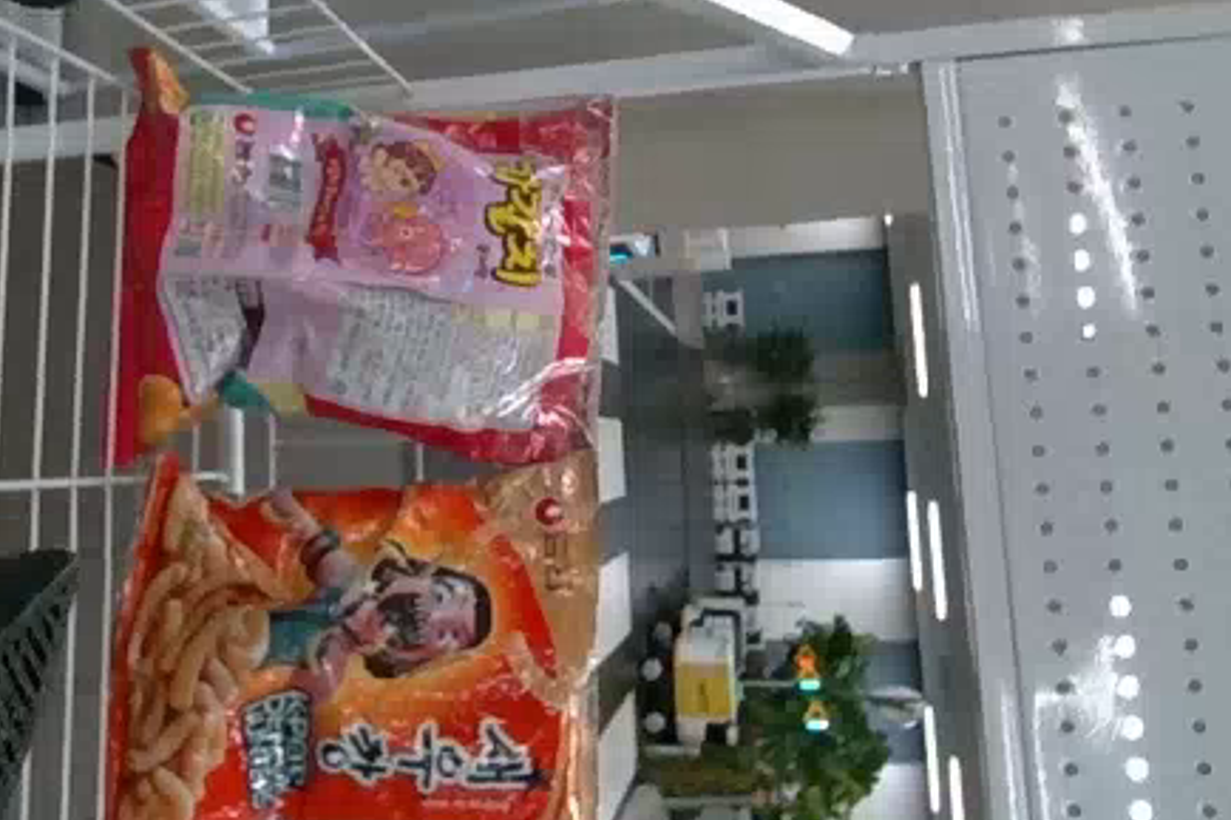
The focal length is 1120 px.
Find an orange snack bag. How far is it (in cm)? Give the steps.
Location: (338, 656)
Edge pixels: (110, 668), (589, 665)
Size in pixels = √((589 − 110)² + (668 − 665)²) = 479 px
Actual size ≈ 19.8 cm
Distance from the camera = focal length × actual size / size in pixels = 1120 × 19.8 / 479 = 46.3 cm
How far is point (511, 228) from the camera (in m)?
0.484
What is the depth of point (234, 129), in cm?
48.1
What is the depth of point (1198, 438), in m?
0.458
